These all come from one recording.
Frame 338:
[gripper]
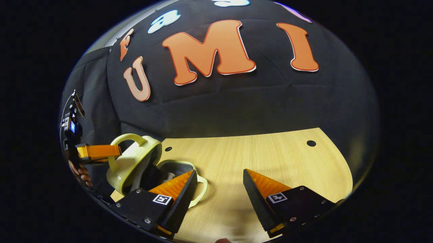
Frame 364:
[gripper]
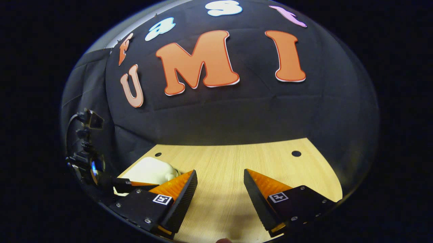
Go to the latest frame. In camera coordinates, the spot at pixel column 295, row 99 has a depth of 36.7 cm.
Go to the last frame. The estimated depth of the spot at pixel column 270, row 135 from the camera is 50.6 cm.
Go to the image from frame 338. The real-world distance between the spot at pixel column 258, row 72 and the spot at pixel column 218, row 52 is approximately 17.1 cm.
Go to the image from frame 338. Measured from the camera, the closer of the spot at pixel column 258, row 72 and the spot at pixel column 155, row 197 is the spot at pixel column 155, row 197.
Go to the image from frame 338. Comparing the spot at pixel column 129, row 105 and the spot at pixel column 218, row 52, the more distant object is the spot at pixel column 129, row 105.
